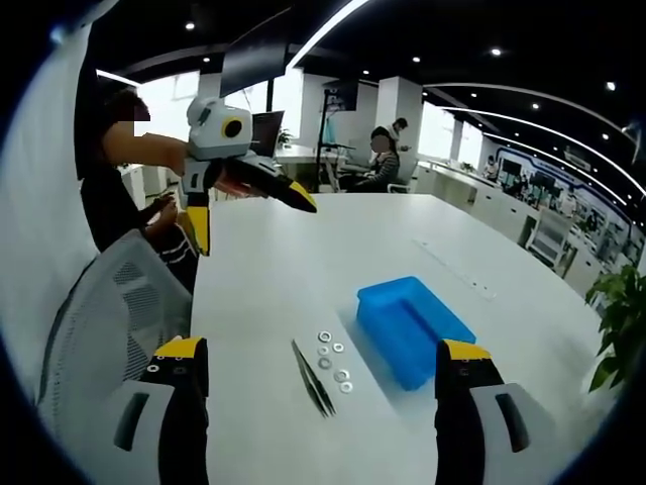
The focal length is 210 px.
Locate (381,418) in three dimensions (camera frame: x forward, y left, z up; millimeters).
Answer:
(183, -66, -202)

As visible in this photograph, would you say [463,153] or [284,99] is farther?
[463,153]

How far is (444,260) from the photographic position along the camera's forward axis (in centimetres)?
50.9

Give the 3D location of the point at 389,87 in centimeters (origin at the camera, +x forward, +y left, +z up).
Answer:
(336.3, -134.3, 329.7)

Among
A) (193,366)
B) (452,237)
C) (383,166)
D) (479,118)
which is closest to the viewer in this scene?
(193,366)

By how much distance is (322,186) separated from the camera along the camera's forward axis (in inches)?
99.83

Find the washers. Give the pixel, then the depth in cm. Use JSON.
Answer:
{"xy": [325, 363], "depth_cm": 25.3}

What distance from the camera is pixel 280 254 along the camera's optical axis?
0.470 m

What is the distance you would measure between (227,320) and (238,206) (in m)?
0.516

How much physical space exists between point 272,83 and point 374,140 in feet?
4.962

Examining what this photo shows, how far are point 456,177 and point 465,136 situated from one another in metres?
4.015

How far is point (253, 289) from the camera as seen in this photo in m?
0.363

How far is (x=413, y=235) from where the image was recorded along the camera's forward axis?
0.618m

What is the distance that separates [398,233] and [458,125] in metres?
6.513

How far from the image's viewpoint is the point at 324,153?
222.5 cm

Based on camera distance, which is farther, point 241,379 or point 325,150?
point 325,150

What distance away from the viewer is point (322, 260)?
18.38 inches

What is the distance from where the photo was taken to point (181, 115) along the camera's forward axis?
2.974m
